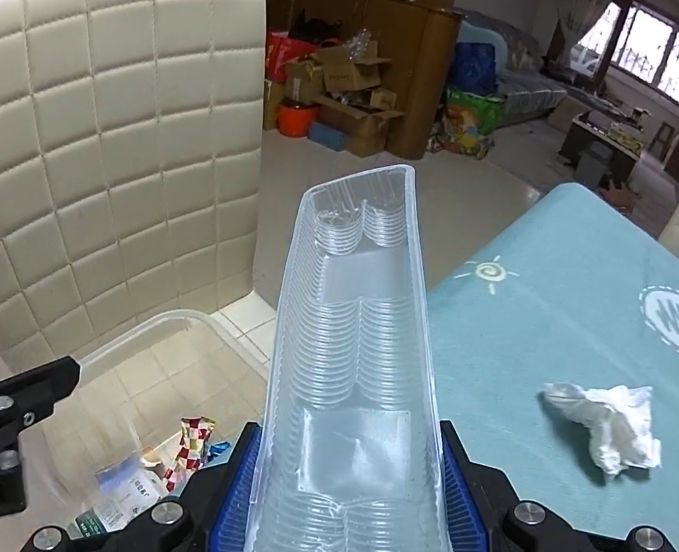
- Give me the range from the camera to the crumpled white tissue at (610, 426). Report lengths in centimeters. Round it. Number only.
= 16
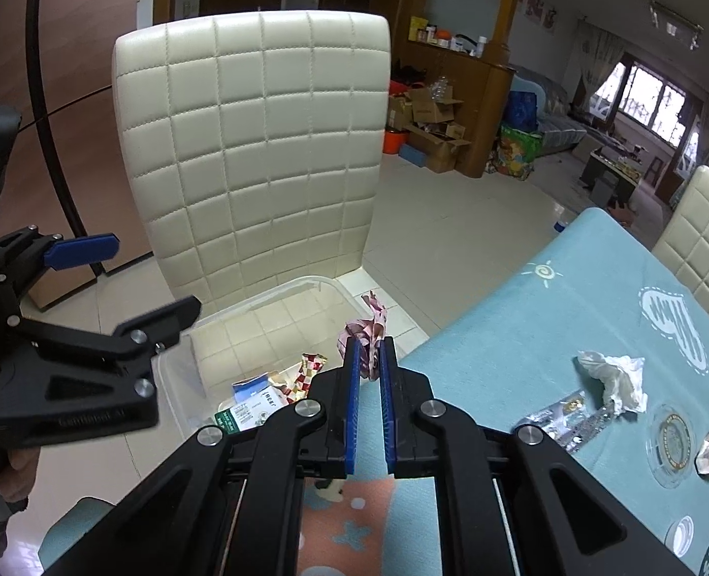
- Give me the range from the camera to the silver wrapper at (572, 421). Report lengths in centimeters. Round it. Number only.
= 17
